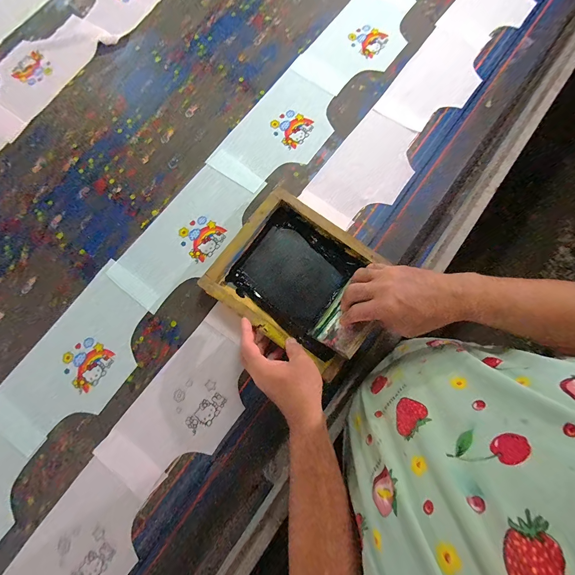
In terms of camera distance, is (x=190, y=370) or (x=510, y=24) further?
(x=510, y=24)

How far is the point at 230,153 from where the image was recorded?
1.862 feet

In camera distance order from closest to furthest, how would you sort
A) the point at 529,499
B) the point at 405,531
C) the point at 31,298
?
the point at 529,499 < the point at 405,531 < the point at 31,298

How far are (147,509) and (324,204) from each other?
593mm

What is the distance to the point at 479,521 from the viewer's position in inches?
8.41

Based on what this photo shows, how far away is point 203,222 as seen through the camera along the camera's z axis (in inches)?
21.21

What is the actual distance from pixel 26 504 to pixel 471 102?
1088 mm

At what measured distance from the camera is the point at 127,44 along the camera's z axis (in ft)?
2.02

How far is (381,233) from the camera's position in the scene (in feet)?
1.75

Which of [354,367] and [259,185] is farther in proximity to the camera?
[259,185]

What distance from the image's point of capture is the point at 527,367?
306 mm

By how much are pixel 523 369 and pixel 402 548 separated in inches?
8.39

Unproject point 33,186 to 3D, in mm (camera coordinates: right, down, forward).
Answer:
(-501, -200, 559)

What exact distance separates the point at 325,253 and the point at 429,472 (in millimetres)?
354

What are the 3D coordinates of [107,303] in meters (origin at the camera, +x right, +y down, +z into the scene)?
(-0.320, 0.028, 0.506)

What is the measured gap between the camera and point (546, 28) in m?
0.67

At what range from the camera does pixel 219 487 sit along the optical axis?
451 millimetres

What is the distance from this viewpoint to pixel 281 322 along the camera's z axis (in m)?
0.50

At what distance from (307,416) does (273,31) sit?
778 millimetres

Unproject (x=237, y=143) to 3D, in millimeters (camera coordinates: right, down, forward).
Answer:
(-101, -289, 572)

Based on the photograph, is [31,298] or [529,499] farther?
[31,298]

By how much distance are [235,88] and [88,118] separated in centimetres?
30.8

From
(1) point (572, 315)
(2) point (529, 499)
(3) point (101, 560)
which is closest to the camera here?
(2) point (529, 499)
